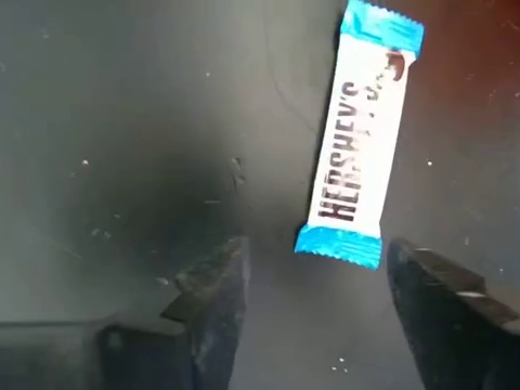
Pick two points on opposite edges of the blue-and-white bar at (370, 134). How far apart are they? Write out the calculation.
Physical size ≈ 3.0 cm
Edge pixels: (324, 125), (396, 140)
Apparent size = √((396 − 324)² + (140 − 125)²) = 74 px
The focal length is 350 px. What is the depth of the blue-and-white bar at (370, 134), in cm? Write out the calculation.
Depth = focal length × physical size ÷ apparent size = 350 × 3.0 ÷ 74 = 14.2 cm
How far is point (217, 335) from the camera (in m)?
0.072
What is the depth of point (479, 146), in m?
0.153
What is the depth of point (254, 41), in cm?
12.7
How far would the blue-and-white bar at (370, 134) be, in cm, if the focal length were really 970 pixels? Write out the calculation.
Depth = focal length × physical size ÷ apparent size = 970 × 3.0 ÷ 74 = 39.3 cm
